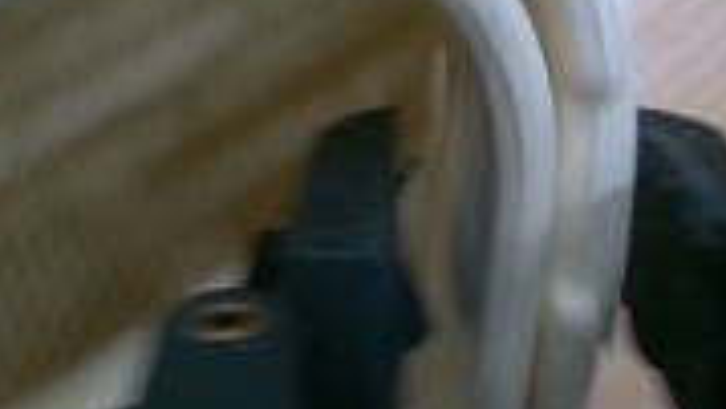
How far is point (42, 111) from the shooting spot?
0.153 m

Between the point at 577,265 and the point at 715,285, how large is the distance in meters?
0.019

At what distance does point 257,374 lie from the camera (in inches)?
2.72

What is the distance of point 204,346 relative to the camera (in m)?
0.073

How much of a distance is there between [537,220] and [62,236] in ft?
0.312

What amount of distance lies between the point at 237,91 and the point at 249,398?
0.103 metres

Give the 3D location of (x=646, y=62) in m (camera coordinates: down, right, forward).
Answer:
(-0.029, 0.057, 0.172)

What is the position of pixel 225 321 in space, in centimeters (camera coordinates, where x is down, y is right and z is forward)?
(1.0, -1.2, 7.8)

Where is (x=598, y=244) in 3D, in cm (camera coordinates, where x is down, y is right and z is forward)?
(0.4, 2.6, 9.4)

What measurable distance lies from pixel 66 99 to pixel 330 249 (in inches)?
3.63

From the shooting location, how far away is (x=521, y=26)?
8.8 centimetres

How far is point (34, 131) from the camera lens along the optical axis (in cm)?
15.3

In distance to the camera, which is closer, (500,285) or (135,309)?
(500,285)

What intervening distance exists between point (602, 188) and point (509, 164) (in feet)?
0.035

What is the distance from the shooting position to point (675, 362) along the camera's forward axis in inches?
3.39

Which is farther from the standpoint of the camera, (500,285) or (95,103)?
(95,103)

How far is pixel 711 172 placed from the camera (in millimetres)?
89

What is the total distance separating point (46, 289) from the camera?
0.512ft

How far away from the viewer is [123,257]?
159mm

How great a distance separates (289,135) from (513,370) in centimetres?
7.6
